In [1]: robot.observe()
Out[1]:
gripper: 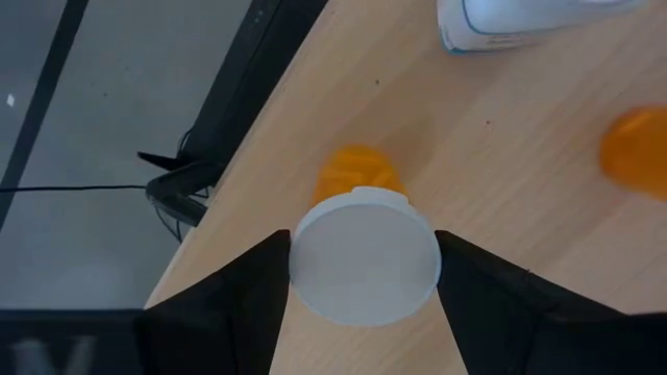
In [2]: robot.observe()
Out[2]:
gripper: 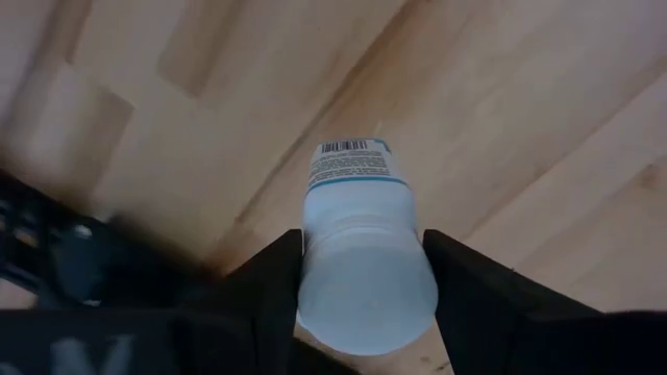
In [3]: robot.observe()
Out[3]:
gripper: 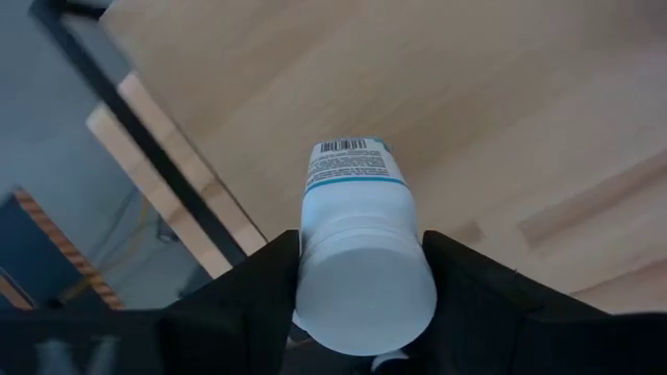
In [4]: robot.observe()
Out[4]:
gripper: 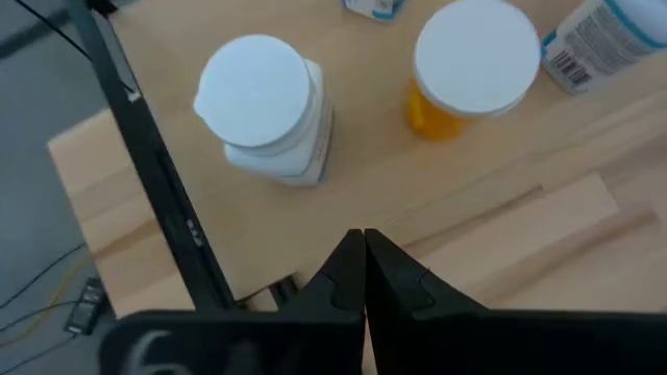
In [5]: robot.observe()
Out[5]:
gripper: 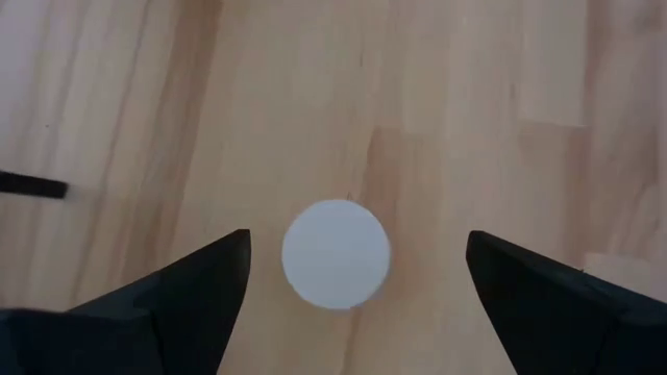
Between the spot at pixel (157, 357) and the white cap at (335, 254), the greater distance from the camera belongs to the white cap at (335, 254).
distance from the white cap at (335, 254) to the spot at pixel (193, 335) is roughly 2.9 inches
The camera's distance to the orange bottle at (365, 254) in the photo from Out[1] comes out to 3.7 inches.
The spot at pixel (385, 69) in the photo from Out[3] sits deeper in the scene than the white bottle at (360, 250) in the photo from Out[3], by 2.7 inches.
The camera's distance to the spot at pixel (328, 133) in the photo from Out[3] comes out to 6.8 inches.
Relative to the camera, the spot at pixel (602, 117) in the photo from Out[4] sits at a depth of 7.2 inches.
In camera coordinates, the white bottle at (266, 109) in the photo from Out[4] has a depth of 4.5 inches.
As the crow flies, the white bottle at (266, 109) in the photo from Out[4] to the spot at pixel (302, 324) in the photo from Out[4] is 3.6 inches.
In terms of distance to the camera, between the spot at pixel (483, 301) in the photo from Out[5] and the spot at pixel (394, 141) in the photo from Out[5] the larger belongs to the spot at pixel (394, 141) in the photo from Out[5].
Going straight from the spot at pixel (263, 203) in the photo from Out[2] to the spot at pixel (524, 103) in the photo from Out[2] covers 7.0 inches.
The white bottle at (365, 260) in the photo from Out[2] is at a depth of 3.4 inches.
